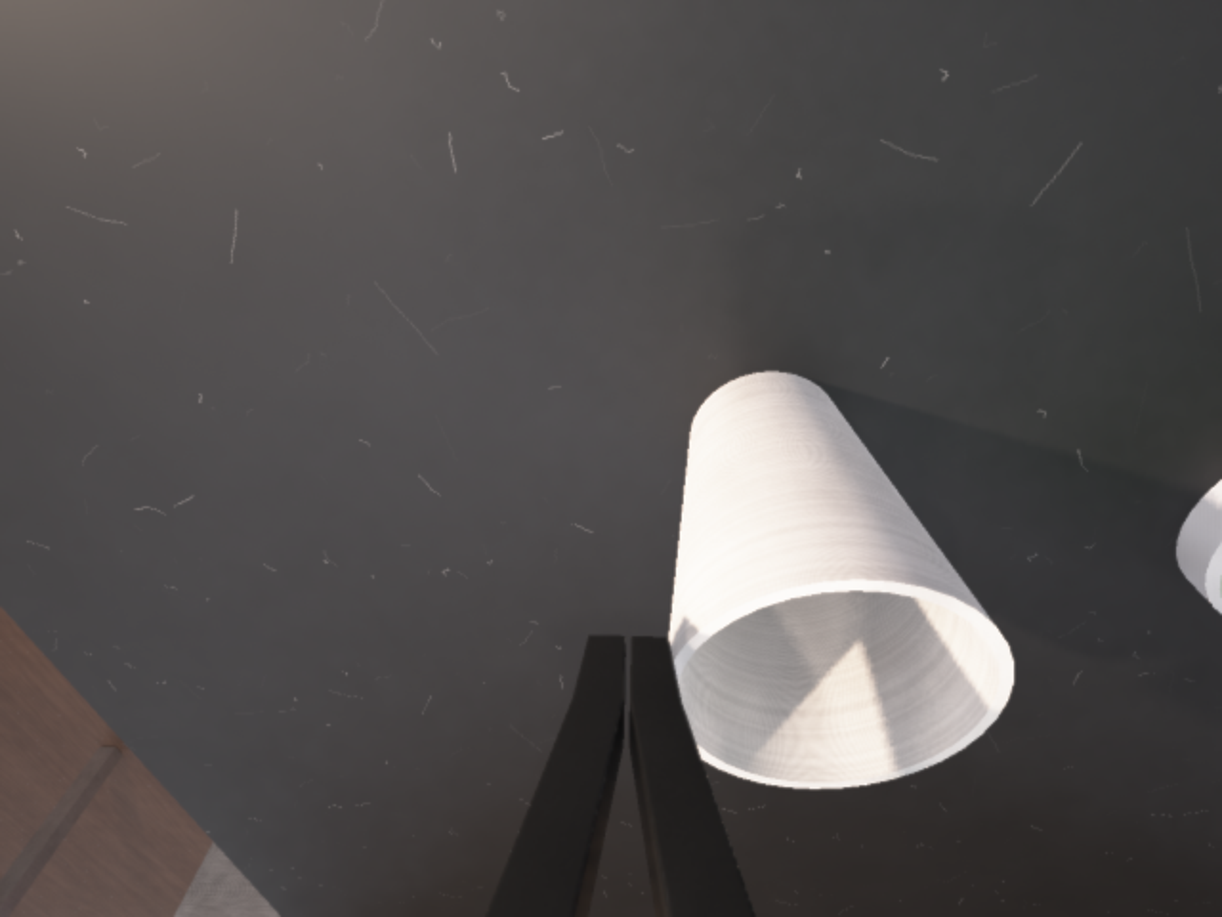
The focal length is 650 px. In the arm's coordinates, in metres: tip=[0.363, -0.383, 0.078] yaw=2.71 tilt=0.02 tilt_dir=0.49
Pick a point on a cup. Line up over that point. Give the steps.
Cup: pixel (823, 652)
Where the gripper would land: (637, 395)
Gap right in the picture: about 0.060 m
Gap up in the picture: about -0.047 m
Picture right, in the arm's axes = (cos(yaw), sin(yaw)) = (cos(2.71), sin(2.71)) = (-0.908, 0.418)
Picture up, in the arm's axes = (-sin(yaw), cos(yaw)) = (-0.418, -0.908)
Move = gap right * picture right + gap up * picture up = 0.060 * (-0.908, 0.418) + (-0.047) * (-0.418, -0.908) = (-0.035, 0.068) m
Target = tip + move = (0.363, -0.383) + (-0.035, 0.068) = (0.328, -0.315) m
Length of the move = sqrt((-0.035)^2 + 0.068^2) = 0.076 m
Lined up to begin with (within 0.02 m)? 0.076 >= 0.02, so no
